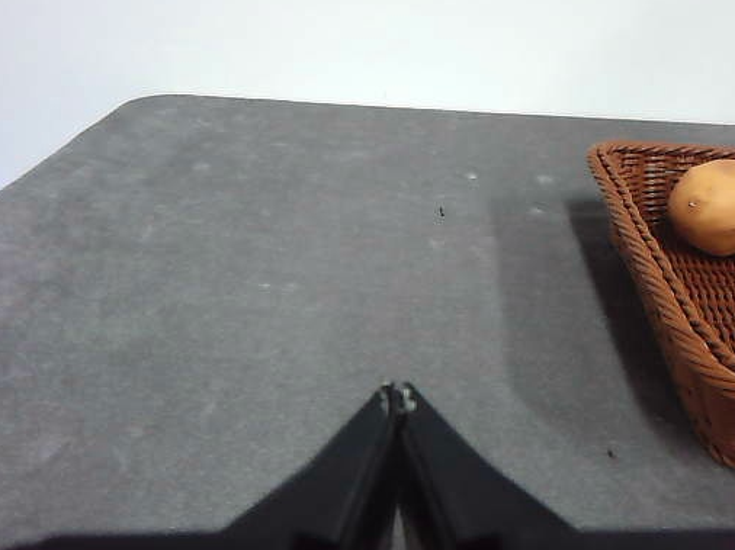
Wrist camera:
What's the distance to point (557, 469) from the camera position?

~28.8 cm

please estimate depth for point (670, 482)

~28.3 cm

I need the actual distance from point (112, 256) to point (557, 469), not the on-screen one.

~30.5 cm

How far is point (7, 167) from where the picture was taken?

~80.9 cm

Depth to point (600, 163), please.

~44.4 cm

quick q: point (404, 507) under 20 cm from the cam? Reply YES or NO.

YES

